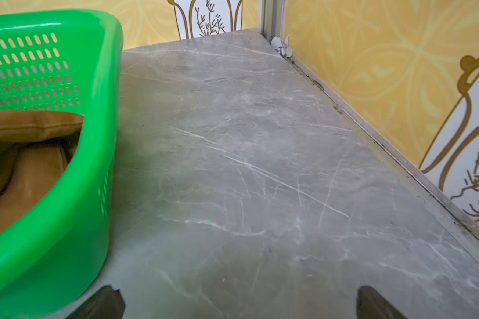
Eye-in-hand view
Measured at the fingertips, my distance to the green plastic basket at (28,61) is 12.0 inches.
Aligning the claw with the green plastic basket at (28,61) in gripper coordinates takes 8.5 inches left and 2.2 inches up.
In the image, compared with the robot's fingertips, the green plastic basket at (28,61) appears higher.
